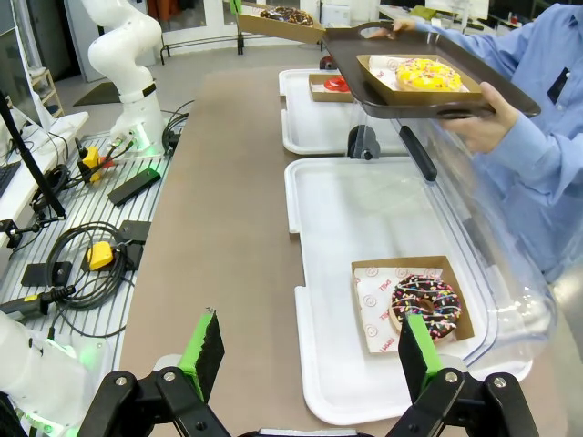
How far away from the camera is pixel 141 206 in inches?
31.14

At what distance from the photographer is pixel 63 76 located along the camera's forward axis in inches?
144.74

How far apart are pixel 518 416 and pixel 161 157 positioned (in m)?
1.01

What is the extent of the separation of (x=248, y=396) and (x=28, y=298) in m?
0.55

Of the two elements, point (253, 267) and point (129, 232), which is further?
point (129, 232)

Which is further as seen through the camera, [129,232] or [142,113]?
[142,113]

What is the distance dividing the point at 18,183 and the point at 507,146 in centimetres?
121.7

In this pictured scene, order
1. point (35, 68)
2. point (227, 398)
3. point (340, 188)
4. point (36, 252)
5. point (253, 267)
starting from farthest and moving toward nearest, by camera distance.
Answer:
1. point (35, 68)
2. point (36, 252)
3. point (340, 188)
4. point (253, 267)
5. point (227, 398)

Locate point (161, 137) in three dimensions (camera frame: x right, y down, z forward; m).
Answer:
(-0.408, -0.275, 0.955)

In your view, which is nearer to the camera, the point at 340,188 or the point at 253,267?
the point at 253,267

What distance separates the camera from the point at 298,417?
1.089 feet

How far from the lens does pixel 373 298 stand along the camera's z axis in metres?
0.43

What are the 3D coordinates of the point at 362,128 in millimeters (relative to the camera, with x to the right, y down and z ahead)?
(128, -177, 575)

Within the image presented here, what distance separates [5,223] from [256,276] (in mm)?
744

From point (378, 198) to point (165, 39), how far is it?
14.219ft

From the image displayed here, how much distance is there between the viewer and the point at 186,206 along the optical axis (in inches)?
22.53

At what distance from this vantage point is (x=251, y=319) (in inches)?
16.61

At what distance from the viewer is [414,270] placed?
1.432 ft

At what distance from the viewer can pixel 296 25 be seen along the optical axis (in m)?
0.45

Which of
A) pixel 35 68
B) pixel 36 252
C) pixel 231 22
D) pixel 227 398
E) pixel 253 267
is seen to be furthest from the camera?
pixel 231 22

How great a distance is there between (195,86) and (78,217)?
2.71m

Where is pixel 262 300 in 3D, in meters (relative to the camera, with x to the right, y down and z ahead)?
(-0.040, 0.102, 0.440)

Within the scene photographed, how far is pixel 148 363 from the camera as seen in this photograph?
37.4 cm
